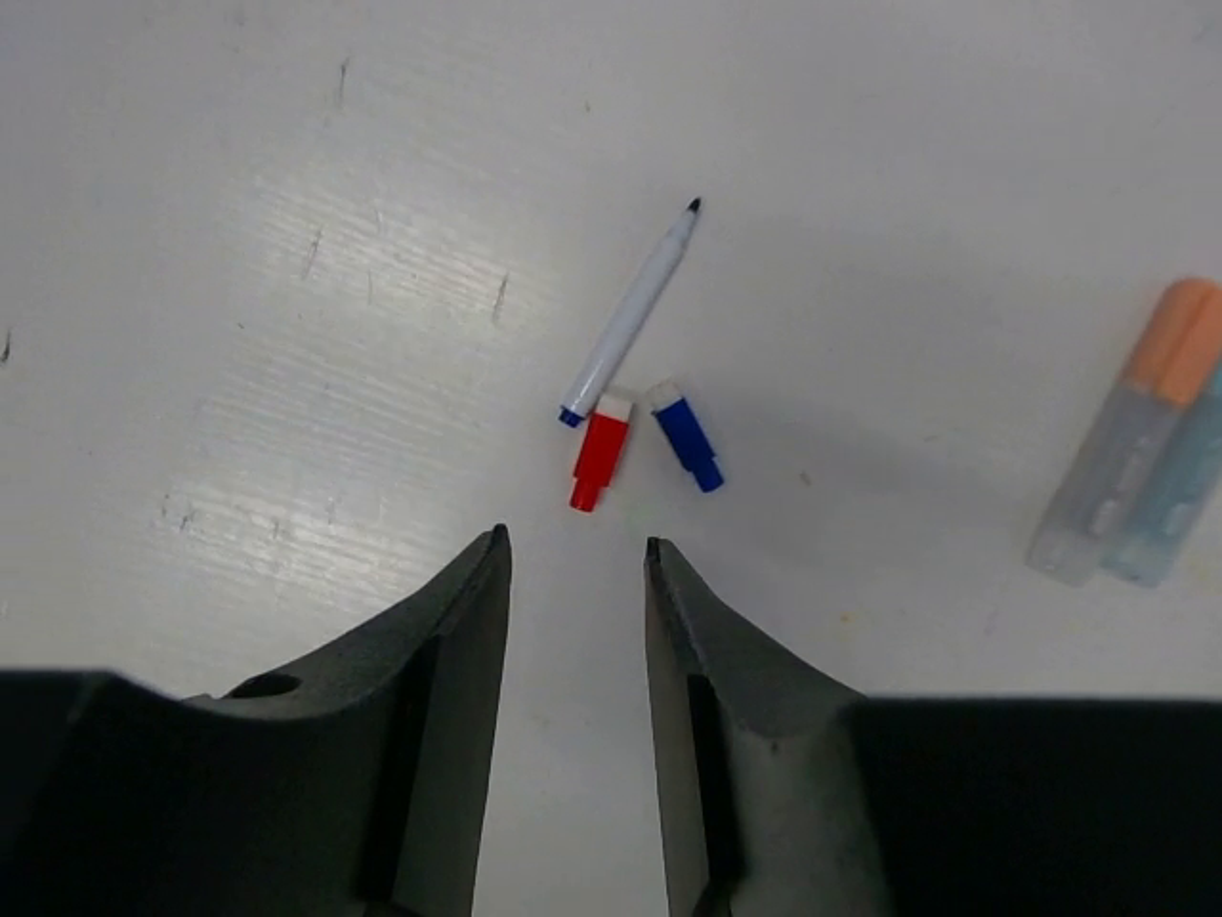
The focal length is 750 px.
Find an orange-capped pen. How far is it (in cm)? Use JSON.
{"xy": [1173, 362], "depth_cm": 26.3}
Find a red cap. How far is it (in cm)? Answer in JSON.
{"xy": [608, 421], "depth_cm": 25.3}
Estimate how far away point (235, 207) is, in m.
0.246
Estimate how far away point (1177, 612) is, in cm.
28.9
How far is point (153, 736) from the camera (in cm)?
3.9
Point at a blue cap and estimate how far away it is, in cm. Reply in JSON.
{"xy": [673, 409], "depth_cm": 25.3}
